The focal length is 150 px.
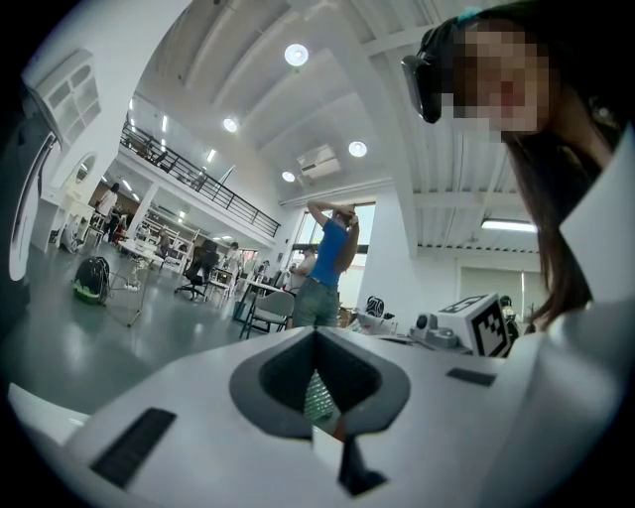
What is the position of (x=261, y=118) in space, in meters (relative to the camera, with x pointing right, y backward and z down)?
(-2.031, -4.223, -4.970)

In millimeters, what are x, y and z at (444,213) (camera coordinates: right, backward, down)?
(2173, -2043, -661)

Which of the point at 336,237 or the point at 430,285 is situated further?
the point at 430,285

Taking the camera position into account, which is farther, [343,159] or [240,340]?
[343,159]

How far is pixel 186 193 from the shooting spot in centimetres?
396.2

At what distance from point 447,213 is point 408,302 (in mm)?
2064

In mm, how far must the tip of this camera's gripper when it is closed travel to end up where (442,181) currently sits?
2378

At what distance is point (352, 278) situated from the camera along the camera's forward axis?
4496mm

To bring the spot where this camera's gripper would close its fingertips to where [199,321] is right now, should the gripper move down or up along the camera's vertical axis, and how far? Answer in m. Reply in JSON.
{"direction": "down", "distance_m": 0.897}

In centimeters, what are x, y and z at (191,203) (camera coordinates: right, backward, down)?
(-436.6, -420.7, -171.2)

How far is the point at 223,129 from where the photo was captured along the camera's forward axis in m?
4.383

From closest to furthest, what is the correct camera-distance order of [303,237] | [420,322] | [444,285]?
[420,322]
[444,285]
[303,237]

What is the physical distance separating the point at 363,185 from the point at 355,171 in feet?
3.339

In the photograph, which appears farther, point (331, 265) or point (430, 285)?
point (430, 285)

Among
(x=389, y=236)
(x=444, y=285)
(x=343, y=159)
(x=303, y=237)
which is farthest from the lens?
(x=303, y=237)

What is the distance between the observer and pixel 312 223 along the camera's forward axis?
6.568 meters

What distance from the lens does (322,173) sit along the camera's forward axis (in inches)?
208.19

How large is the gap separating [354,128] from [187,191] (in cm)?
585.7

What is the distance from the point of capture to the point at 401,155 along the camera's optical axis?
1360 millimetres

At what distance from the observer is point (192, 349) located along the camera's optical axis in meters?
1.002

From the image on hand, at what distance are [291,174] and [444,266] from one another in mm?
5840

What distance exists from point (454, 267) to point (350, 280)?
2.818 metres

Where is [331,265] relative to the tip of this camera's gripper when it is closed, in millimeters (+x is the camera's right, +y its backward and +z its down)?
(103, -945, 39)

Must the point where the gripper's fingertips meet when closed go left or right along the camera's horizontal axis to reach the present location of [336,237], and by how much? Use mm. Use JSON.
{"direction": "right", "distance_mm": 138}

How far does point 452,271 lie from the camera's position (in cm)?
260.8

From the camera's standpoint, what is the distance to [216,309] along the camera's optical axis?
241.0 cm

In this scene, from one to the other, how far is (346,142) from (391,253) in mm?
3862
